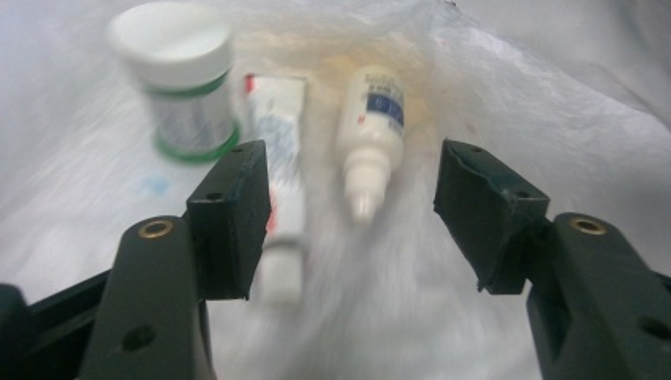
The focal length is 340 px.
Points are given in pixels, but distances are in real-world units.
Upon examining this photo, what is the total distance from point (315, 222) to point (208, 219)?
0.08 metres

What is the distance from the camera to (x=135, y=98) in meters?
0.17

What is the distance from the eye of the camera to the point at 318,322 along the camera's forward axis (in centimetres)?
12.2

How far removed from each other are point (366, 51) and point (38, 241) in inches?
7.77

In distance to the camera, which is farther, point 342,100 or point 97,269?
point 342,100

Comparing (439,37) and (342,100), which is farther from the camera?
(439,37)

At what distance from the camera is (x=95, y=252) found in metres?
0.12

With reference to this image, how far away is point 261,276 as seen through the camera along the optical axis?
119 millimetres

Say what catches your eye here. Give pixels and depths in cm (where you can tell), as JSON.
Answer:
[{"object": "small dropper bottle", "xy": [369, 125], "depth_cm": 15.6}, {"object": "clear plastic bag", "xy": [554, 102]}, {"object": "green band", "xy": [178, 87]}, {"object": "white tube", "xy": [277, 149], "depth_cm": 14.9}]

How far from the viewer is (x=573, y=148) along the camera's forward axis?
0.20 m

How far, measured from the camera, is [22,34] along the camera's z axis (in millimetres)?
185

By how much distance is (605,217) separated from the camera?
172 mm

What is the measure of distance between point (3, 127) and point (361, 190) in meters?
0.16

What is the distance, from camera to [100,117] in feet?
0.52

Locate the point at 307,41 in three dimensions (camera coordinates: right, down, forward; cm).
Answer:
(-1.8, -9.6, 22.2)

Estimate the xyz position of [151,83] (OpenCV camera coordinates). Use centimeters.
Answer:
(-6.6, -3.9, 12.3)

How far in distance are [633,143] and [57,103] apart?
317 mm

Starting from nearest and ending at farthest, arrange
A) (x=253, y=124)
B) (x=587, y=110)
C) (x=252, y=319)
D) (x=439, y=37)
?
(x=252, y=319)
(x=253, y=124)
(x=587, y=110)
(x=439, y=37)
